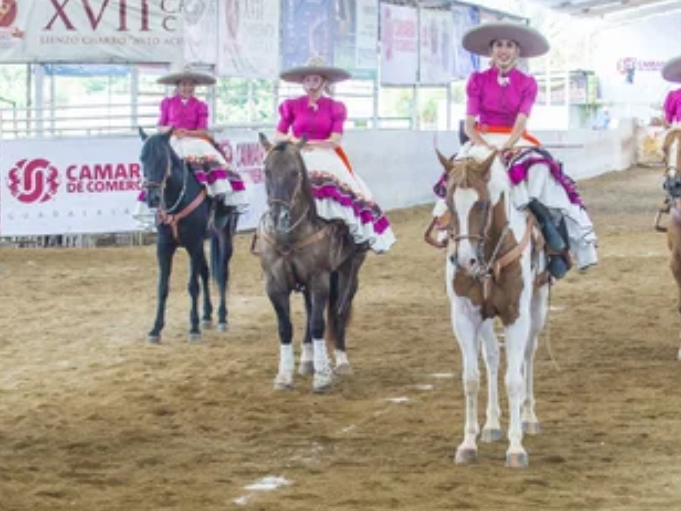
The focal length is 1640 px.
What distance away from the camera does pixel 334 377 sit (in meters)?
11.0

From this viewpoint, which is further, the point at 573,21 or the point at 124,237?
the point at 573,21

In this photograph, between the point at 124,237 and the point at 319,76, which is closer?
the point at 319,76

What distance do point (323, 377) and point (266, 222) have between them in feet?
3.54

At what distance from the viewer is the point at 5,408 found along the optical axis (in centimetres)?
1014

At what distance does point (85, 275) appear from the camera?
58.9 feet

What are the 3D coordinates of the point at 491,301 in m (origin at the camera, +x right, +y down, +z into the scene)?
(0.76, 0.23, 8.21)

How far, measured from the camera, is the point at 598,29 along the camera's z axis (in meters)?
55.6

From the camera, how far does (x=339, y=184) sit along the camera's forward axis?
10814 mm

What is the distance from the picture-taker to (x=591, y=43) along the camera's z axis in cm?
5581

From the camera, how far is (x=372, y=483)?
25.5 ft

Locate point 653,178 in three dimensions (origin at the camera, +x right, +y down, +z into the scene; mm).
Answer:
(7886, -1954, 40863)

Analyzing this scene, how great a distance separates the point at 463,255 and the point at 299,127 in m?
3.46

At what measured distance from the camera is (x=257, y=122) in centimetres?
2466

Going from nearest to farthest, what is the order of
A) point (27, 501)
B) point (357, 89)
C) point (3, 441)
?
point (27, 501)
point (3, 441)
point (357, 89)

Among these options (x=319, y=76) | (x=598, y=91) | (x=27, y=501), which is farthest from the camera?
(x=598, y=91)

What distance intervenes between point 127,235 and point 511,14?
85.5ft

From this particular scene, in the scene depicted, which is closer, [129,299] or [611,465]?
[611,465]

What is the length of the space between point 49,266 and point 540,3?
34.0 meters

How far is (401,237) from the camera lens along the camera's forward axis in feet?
73.5

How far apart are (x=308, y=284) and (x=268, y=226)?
0.46m

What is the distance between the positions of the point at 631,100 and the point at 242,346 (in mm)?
43574

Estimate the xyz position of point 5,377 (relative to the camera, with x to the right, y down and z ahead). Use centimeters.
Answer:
(-229, 83, 1140)
